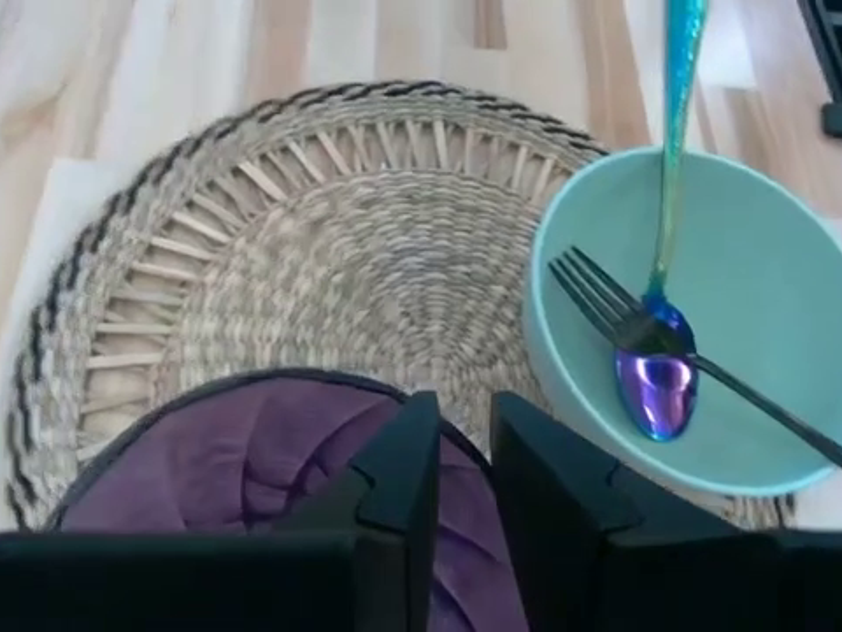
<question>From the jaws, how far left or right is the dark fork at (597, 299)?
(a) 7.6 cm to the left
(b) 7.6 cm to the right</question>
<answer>(b) 7.6 cm to the right</answer>
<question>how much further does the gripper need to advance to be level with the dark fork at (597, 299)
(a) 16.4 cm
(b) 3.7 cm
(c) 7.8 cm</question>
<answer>(a) 16.4 cm</answer>
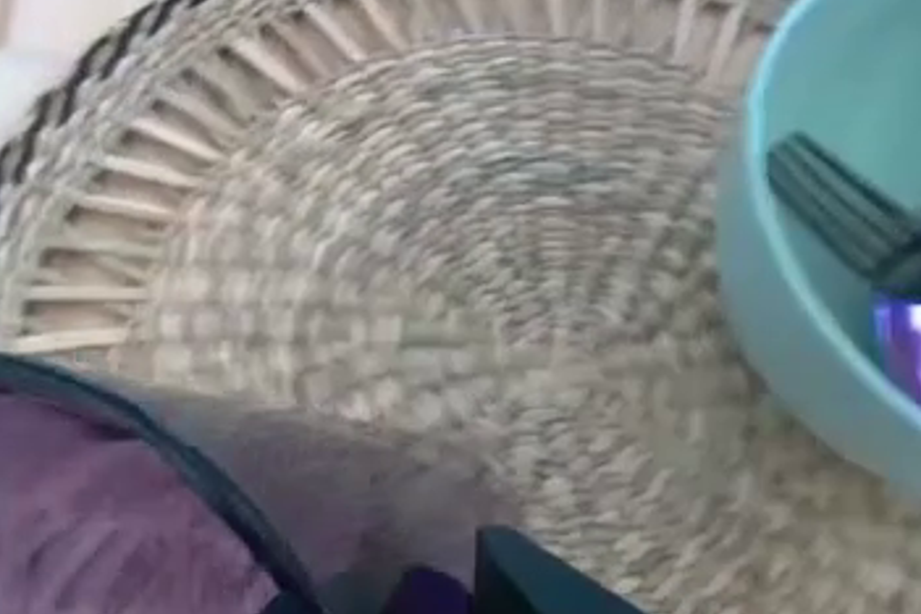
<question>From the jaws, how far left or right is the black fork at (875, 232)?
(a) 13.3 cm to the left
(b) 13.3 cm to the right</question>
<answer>(b) 13.3 cm to the right</answer>
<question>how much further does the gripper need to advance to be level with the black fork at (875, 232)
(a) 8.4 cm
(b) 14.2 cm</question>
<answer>(b) 14.2 cm</answer>
